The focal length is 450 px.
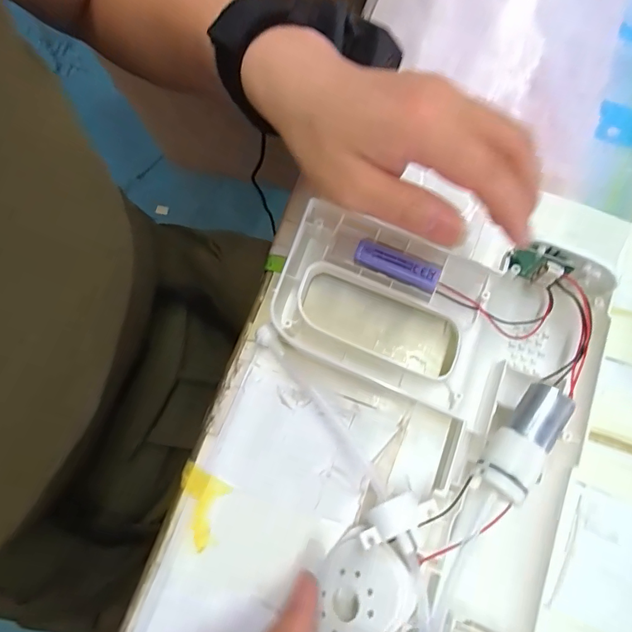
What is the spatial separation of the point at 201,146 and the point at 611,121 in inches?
34.91

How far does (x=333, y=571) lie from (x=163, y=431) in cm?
16.5

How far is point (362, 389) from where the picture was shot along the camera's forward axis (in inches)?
10.36

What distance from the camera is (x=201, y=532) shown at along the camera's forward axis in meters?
0.251

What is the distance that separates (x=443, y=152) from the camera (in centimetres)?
17.4

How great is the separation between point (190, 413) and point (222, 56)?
24.1 cm

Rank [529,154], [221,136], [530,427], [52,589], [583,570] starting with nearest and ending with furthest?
[529,154], [530,427], [583,570], [52,589], [221,136]

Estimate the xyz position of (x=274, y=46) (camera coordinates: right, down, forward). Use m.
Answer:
(-0.018, -0.123, 0.210)

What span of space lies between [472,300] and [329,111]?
131mm

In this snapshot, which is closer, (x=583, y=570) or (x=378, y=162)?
(x=378, y=162)

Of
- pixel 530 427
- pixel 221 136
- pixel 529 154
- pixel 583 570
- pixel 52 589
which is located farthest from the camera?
pixel 221 136

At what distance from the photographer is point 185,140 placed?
1.021 metres

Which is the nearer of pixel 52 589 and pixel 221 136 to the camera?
pixel 52 589

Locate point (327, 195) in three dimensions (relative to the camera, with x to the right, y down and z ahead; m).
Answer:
(0.006, -0.055, 0.205)

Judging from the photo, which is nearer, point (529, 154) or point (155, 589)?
point (529, 154)

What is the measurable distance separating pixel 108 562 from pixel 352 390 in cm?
24.0

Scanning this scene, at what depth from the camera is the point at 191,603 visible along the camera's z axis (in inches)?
9.49

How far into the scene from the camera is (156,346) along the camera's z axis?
0.329 metres

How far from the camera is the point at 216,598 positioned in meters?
0.240

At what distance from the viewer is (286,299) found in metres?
0.278

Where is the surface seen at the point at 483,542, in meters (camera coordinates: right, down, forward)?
(0.088, 0.119, 0.223)

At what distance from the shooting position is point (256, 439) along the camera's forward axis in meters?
0.263

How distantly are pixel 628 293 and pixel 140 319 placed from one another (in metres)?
0.316
